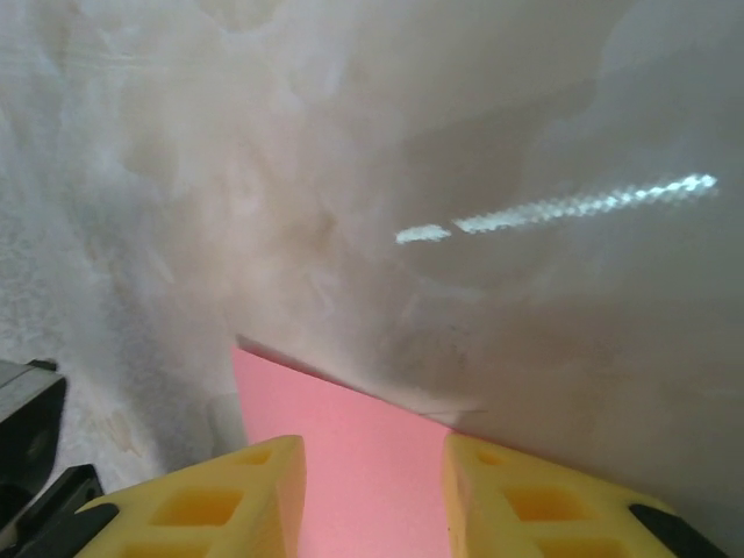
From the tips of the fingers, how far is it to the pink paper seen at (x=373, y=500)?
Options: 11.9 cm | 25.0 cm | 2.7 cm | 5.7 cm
2.7 cm

